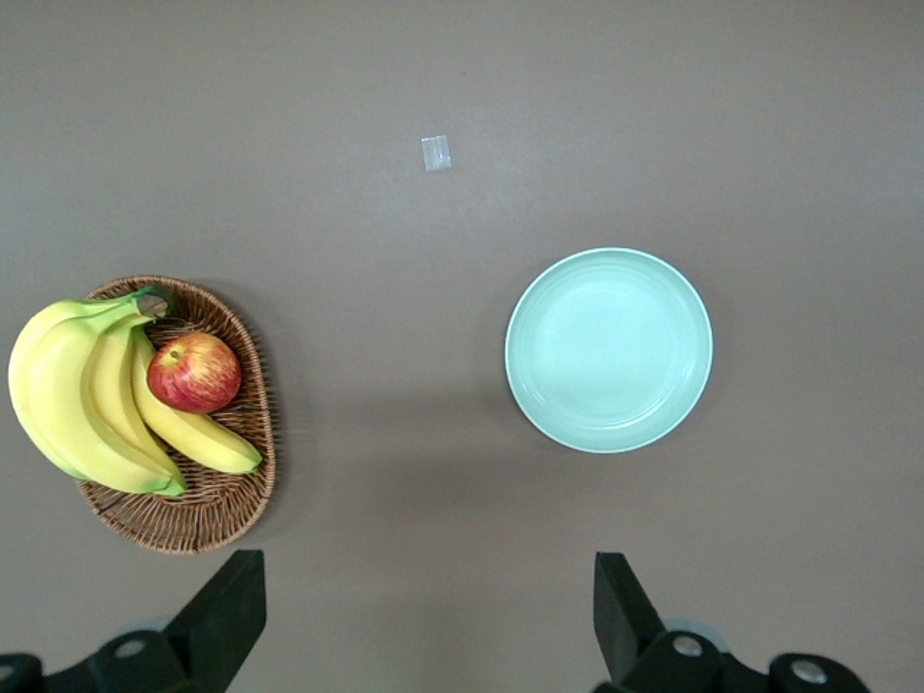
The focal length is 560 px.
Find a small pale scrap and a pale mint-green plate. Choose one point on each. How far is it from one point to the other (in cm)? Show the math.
Small pale scrap: pixel (438, 159), depth ≈ 53.1 cm
Pale mint-green plate: pixel (608, 357), depth ≈ 55.1 cm
Difference across the image ≈ 25.1 cm
Depth difference = 55.1 - 53.1 = 2.0 cm
Total distance = sqrt(difference across the image^2 + depth difference^2) = sqrt(25.1^2 + 2.0^2) = 25.2 cm
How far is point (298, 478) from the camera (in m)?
0.581
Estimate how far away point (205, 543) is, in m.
0.565
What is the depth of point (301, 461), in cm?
57.8
